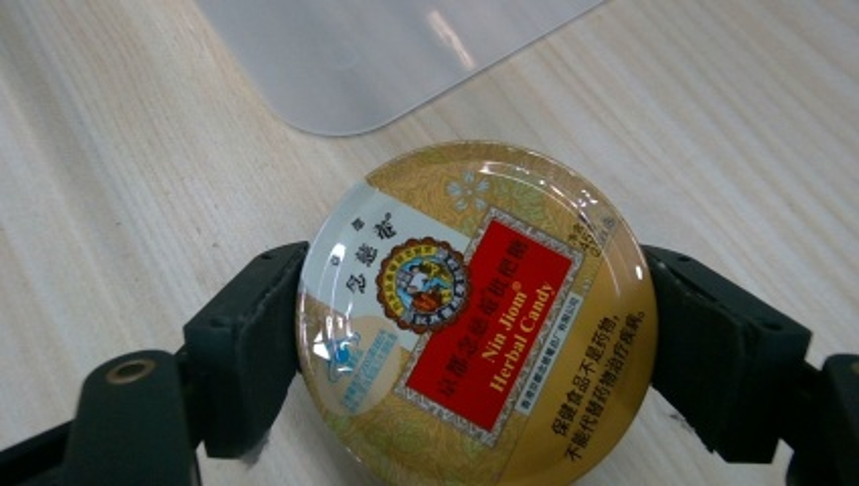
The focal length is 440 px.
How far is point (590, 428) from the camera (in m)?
0.074
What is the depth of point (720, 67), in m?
0.140
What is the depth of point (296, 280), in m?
0.080
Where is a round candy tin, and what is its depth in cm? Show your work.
Pixel: (479, 306)
Opposite edges: (300, 312), (655, 312)
Span in pixels = 655 - 300 = 355 px
Actual span ≈ 6.2 cm
Depth = focal length × actual span / span in pixels = 440 × 6.2 / 355 = 7.7 cm
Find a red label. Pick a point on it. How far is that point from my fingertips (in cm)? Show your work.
Where the fingertips would meet: pixel (463, 268), depth ≈ 11.2 cm
Red label: pixel (466, 369), depth ≈ 7.4 cm
Ahead = object depth - fingertip depth = 7.4 - 11.2 = -3.8 cm
Right of the fingertips ≈ -0.2 cm
Down from the fingertips ≈ 1.5 cm
Distance = √(ahead² + right² + down²) = √((-3.8)² + (-0.2)² + 1.5²) = 4.1 cm
